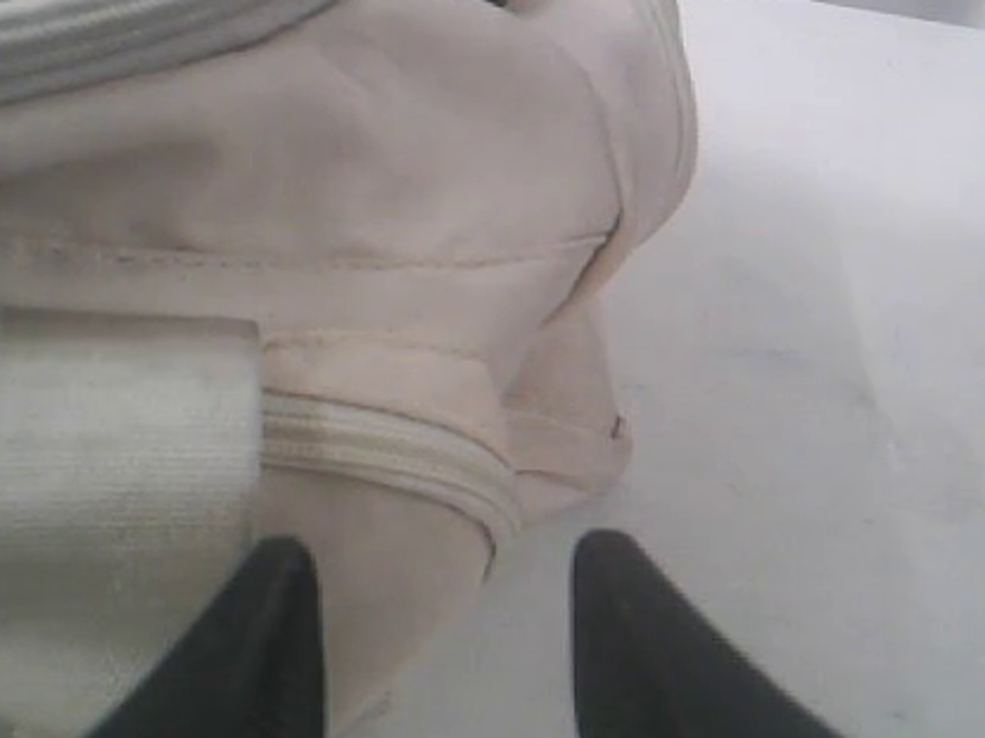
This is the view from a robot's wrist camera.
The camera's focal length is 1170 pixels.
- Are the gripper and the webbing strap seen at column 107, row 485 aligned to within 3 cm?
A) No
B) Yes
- A
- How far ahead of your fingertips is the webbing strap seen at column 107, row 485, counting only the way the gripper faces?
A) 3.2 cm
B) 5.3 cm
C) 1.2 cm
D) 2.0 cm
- B
